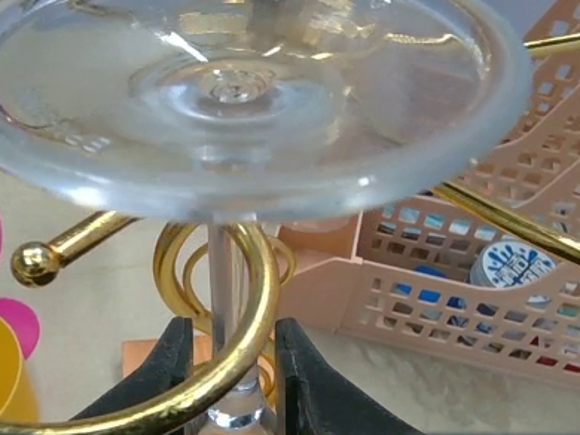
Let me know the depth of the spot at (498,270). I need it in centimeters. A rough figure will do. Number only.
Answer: 44
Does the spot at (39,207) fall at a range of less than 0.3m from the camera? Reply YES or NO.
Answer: NO
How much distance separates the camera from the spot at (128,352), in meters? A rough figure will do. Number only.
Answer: 0.42
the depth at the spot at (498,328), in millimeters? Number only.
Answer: 432
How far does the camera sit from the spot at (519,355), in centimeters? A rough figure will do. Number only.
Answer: 46
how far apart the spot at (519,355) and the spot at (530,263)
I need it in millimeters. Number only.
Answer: 72
